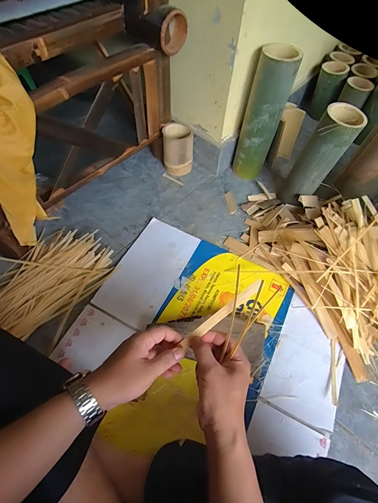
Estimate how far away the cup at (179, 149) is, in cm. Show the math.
Opposite edges: (176, 123), (179, 177)
Physical span ≈ 15.9 cm
Apparent span = √((179 − 176)² + (177 − 123)²) = 54 px
Focal length ≈ 280 px
Distance = focal length × physical span ÷ apparent span = 280 × 15.9 ÷ 54 = 82.4 cm
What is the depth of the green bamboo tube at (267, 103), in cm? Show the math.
Opposite edges: (285, 44), (240, 178)
Physical span ≈ 38.2 cm
Apparent span = √((285 − 240)² + (178 − 44)²) = 141 px
Distance = focal length × physical span ÷ apparent span = 280 × 38.2 ÷ 141 = 75.9 cm
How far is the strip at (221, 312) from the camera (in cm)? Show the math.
Opposite edges: (181, 346), (260, 283)
Physical span ≈ 15.1 cm
Apparent span = √((260 − 181)² + (346 − 283)²) = 101 px
Distance = focal length × physical span ÷ apparent span = 280 × 15.1 ÷ 101 = 41.9 cm
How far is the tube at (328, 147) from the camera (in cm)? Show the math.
Opposite edges: (354, 106), (281, 201)
Physical span ≈ 29.5 cm
Apparent span = √((354 − 281)² + (201 − 106)²) = 120 px
Distance = focal length × physical span ÷ apparent span = 280 × 29.5 ÷ 120 = 68.8 cm
